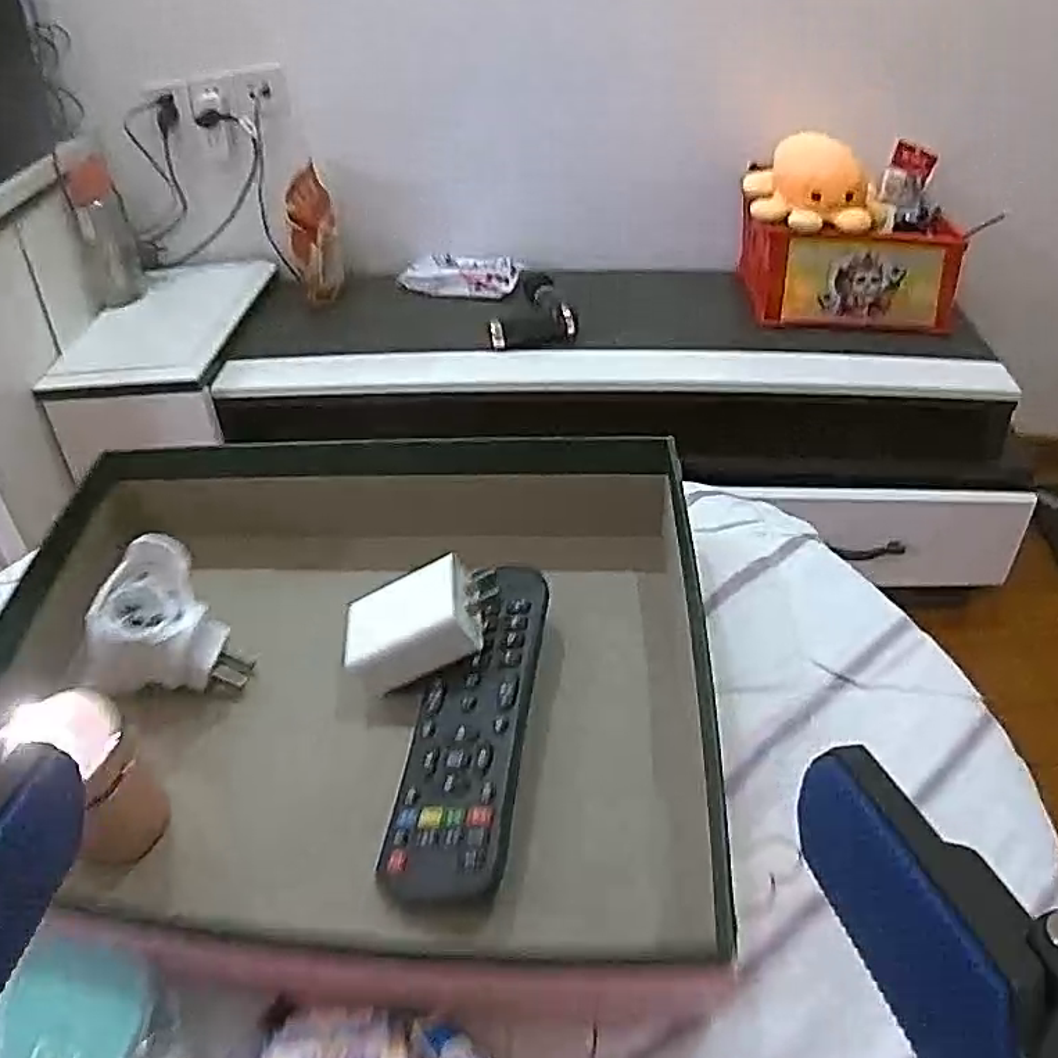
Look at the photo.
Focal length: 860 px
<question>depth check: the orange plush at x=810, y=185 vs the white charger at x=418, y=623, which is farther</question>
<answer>orange plush</answer>
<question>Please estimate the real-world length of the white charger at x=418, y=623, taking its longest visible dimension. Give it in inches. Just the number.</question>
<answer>2.5</answer>
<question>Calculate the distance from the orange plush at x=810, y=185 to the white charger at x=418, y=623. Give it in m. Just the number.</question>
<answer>1.030</answer>
